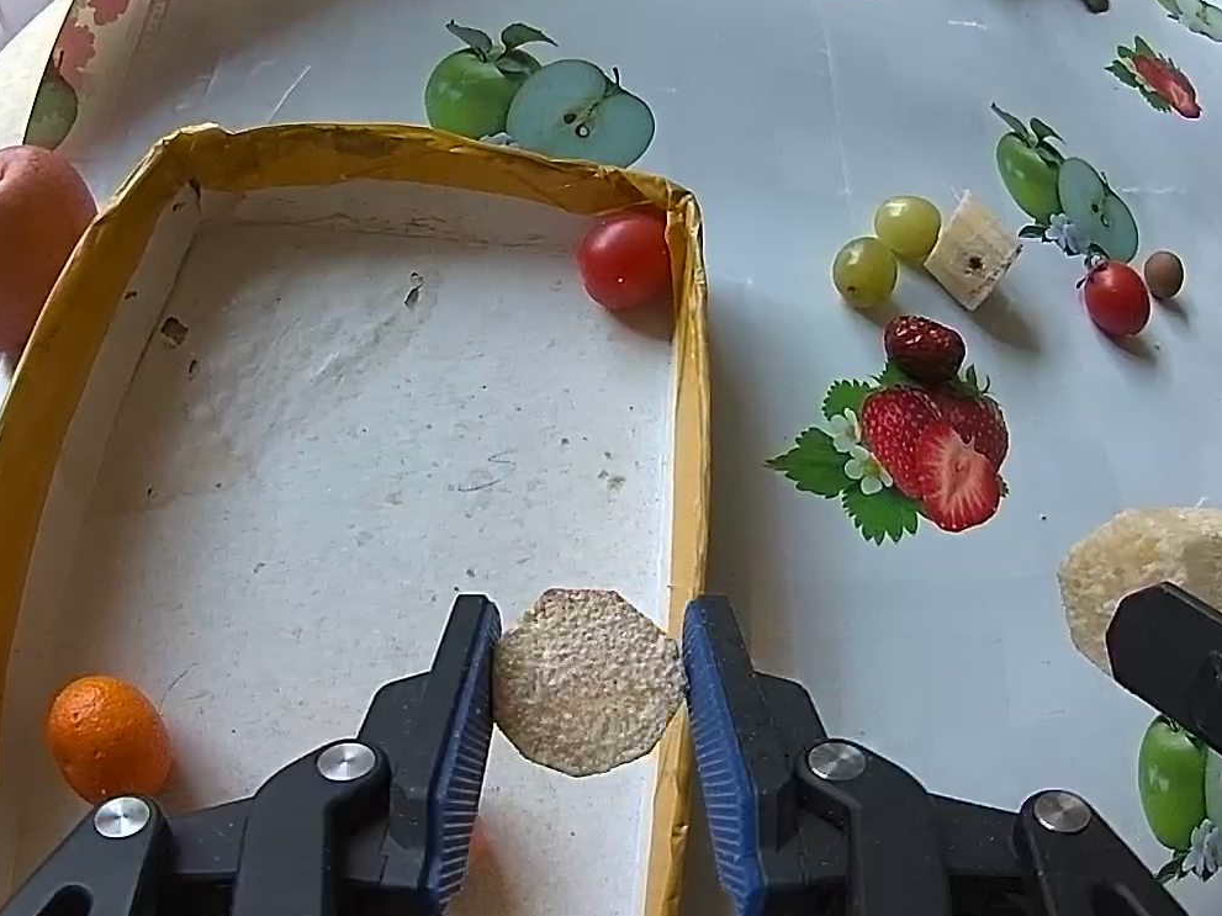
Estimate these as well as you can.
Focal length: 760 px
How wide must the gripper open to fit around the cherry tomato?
Around 2.9 centimeters

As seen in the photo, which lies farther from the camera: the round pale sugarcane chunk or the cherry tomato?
The cherry tomato

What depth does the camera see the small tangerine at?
Around 14.8 centimeters

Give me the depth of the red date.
Around 24.2 centimeters

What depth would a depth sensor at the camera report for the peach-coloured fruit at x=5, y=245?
Around 18.9 centimeters

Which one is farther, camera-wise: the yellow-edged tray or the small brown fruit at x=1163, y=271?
The small brown fruit

